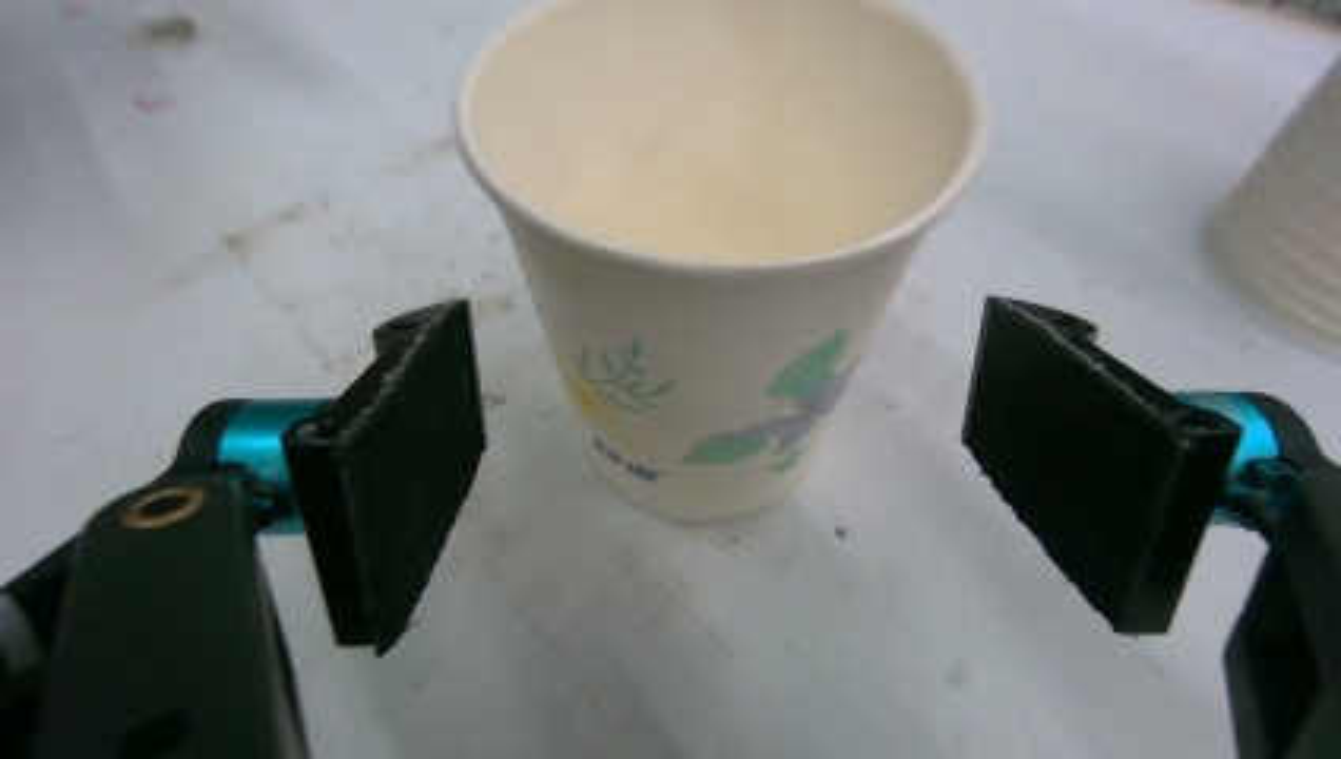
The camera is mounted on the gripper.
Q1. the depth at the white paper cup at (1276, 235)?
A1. Roughly 17 cm from the viewpoint.

